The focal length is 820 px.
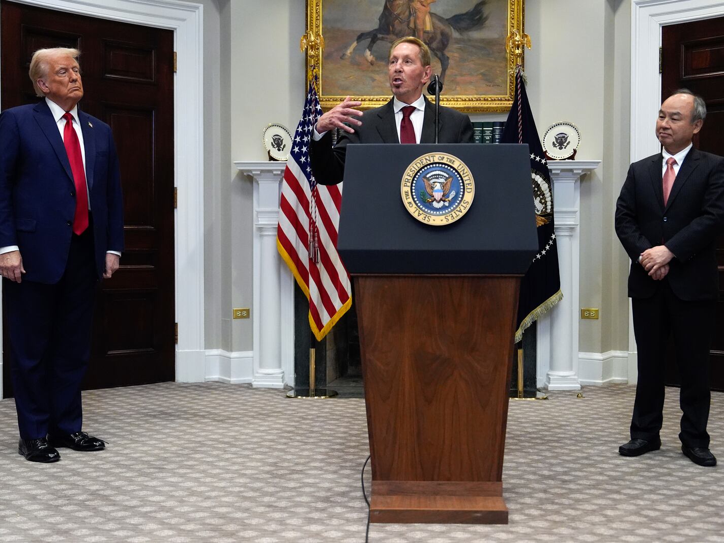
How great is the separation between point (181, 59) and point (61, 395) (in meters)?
3.14

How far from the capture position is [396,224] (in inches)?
104

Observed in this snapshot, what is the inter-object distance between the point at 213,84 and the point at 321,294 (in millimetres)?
1925

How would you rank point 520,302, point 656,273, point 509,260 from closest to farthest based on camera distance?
point 509,260
point 656,273
point 520,302

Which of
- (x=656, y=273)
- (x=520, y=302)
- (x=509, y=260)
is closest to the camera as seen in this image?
(x=509, y=260)

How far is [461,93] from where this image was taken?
6.17 m

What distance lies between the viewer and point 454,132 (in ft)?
10.7

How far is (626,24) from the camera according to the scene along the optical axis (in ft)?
20.0

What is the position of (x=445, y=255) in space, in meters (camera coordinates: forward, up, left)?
(2.62, 0.05, -0.27)

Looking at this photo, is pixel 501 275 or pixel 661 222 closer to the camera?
pixel 501 275

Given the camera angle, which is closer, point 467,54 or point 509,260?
point 509,260

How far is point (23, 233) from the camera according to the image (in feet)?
12.6

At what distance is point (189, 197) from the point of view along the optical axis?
627cm

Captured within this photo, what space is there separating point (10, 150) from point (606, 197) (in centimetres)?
414

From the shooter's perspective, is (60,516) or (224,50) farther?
(224,50)

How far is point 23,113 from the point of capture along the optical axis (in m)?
3.88

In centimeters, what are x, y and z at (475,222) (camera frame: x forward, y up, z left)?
(262, 16, -36)

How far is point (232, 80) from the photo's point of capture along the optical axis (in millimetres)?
6179

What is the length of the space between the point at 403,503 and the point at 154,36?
15.0 ft

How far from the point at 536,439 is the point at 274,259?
248 cm

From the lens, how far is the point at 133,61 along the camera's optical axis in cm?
606

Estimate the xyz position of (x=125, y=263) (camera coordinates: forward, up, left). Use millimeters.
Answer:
(6046, 60, 1741)

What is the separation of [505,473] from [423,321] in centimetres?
113
